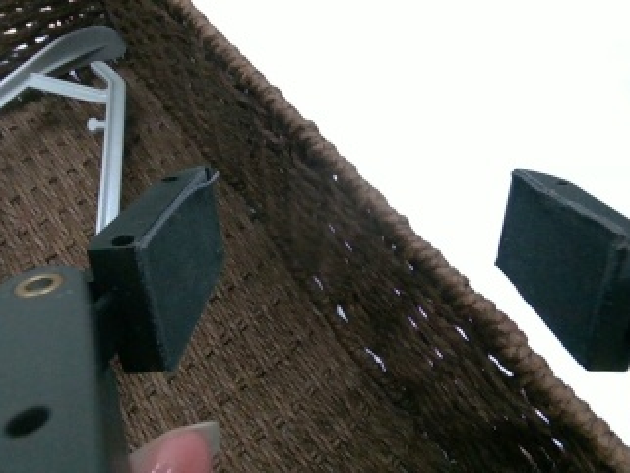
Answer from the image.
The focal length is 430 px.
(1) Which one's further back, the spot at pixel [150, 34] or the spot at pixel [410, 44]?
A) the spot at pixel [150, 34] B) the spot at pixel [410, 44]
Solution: B) the spot at pixel [410, 44]
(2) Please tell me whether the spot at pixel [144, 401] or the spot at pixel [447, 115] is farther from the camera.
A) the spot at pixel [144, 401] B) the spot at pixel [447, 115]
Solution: B) the spot at pixel [447, 115]
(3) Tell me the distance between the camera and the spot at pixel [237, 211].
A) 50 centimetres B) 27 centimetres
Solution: B) 27 centimetres
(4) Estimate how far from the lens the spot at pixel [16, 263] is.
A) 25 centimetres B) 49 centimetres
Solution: A) 25 centimetres
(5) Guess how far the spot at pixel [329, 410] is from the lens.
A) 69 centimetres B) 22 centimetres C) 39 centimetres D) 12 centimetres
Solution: B) 22 centimetres
